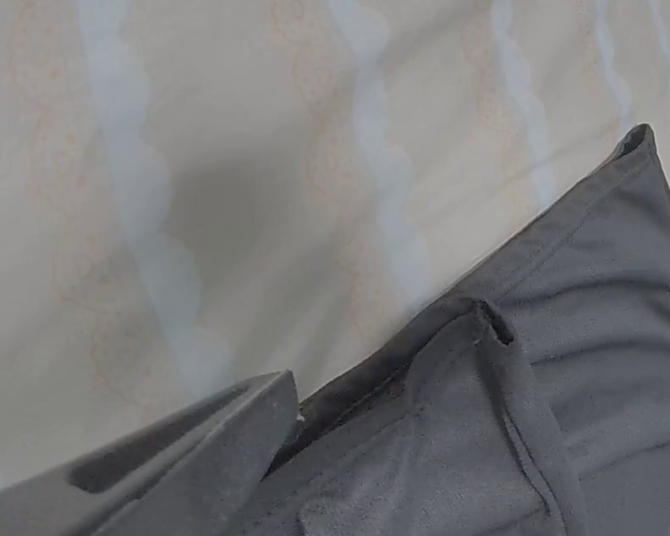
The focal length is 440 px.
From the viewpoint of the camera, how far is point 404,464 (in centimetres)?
15.4

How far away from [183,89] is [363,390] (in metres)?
0.105

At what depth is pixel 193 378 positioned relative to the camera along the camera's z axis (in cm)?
13.3

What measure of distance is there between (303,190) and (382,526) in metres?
0.119

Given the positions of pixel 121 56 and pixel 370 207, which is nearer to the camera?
pixel 121 56

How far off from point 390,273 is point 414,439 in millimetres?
59

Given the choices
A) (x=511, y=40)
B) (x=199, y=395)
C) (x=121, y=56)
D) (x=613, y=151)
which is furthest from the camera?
(x=613, y=151)

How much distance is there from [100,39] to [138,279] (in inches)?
2.55

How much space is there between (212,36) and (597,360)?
223 mm

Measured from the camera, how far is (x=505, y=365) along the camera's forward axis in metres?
0.168

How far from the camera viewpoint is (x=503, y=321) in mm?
167

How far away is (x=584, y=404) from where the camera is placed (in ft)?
0.661

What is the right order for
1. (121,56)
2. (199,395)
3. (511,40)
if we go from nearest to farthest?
(121,56) → (199,395) → (511,40)

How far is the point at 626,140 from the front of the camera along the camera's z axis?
200 millimetres

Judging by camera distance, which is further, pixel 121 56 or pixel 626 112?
pixel 626 112

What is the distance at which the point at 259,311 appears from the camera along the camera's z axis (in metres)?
0.139

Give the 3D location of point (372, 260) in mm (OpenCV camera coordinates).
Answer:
(12, -2, 153)

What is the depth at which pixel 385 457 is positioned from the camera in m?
0.151

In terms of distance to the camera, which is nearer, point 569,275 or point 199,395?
point 199,395

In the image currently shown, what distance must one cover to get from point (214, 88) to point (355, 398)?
0.103m

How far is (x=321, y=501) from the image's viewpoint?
14.2 centimetres

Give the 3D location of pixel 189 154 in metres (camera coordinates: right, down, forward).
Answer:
(-0.042, -0.030, 0.125)

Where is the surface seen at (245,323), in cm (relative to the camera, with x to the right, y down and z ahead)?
(-2.7, 1.7, 13.7)
